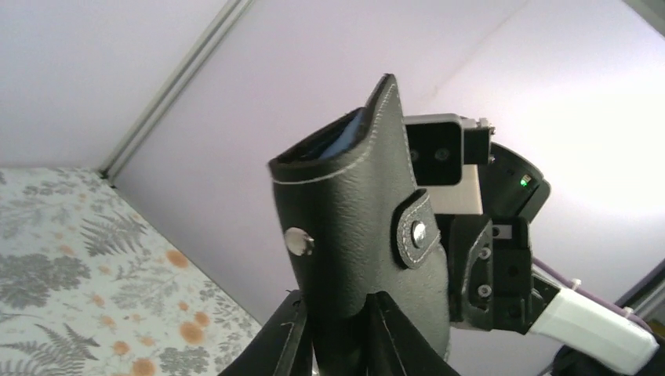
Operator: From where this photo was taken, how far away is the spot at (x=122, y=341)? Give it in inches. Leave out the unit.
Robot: 17.2
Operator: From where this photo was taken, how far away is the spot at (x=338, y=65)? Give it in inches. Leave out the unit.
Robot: 27.5
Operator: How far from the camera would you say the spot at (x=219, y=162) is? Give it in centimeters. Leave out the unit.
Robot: 73.6
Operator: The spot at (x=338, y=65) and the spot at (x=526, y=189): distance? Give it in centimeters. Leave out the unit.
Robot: 51.8
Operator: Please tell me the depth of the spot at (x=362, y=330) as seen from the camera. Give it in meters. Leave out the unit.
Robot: 0.085
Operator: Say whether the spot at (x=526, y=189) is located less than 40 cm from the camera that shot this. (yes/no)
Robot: Yes.
